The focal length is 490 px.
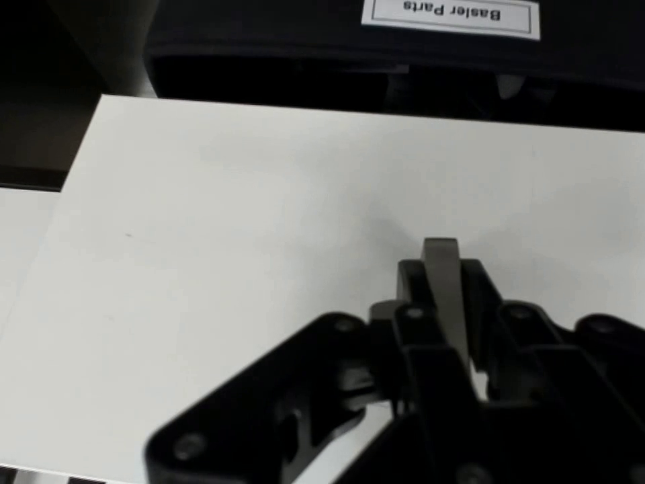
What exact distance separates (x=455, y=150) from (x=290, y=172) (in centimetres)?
7.4

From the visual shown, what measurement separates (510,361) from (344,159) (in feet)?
0.42

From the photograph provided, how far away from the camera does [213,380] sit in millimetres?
183

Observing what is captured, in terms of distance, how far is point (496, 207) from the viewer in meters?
0.20

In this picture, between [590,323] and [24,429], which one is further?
[24,429]

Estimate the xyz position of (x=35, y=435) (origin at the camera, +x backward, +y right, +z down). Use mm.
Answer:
(-180, -101, 68)

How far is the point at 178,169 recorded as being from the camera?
0.23 meters

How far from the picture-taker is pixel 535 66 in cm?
23.1

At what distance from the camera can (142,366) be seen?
18.8cm

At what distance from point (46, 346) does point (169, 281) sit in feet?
0.17

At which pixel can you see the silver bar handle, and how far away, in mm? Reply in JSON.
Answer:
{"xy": [449, 292], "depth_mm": 149}

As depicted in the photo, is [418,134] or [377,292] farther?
[418,134]

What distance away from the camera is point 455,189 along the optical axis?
0.686 ft

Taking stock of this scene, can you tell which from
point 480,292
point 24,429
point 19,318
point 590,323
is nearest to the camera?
point 590,323

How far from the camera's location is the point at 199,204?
0.712 ft

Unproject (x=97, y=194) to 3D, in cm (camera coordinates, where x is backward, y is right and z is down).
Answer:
(-22.4, -9.9, -2.1)

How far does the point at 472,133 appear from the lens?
0.22m

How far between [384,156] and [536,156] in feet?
0.22
